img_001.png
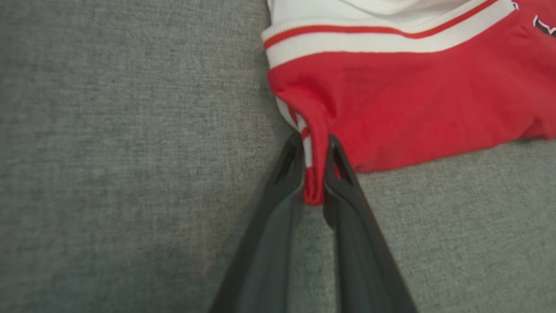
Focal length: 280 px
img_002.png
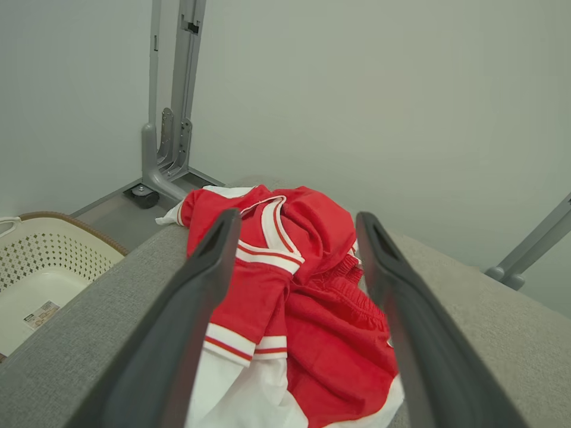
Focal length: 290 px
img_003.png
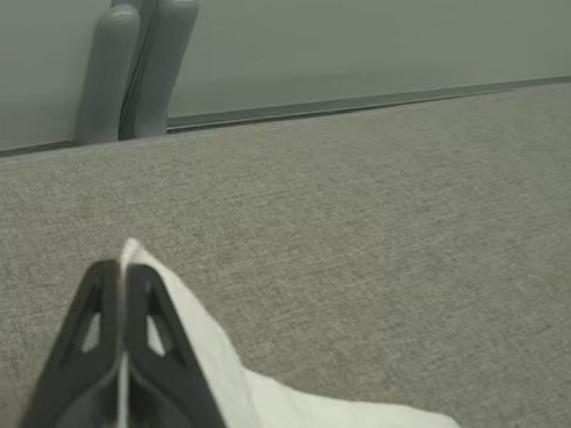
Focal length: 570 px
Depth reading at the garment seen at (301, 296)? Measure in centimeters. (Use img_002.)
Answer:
It's roughly 24.5 cm from the lens.
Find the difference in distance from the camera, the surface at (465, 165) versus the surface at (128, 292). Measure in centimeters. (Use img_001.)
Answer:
I'd say 4.6 cm.
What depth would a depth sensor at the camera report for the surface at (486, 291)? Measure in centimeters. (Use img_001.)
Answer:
It's roughly 11.0 cm from the lens.
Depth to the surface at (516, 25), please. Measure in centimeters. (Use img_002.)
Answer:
Looks like 42.0 cm.
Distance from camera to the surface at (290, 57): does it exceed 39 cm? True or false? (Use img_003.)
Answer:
True
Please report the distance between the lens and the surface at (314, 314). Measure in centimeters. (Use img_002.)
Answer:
That's 23.5 cm.
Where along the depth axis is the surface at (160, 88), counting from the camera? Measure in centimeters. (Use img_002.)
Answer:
Maybe 65.1 cm.
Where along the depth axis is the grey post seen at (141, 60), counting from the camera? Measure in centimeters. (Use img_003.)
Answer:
46.5 cm or so.
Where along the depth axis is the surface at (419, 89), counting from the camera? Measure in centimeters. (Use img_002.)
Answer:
Somewhere near 52.0 cm.
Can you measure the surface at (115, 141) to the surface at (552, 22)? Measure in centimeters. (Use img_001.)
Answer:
Just about 29.2 cm.
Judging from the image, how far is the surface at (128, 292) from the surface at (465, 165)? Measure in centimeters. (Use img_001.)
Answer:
Close to 13.5 cm.
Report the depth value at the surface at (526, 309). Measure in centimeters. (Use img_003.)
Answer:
20.8 cm from the camera.
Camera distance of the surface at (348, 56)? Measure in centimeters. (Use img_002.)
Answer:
Roughly 51.8 cm.
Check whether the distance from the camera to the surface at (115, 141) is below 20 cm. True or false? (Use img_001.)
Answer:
True
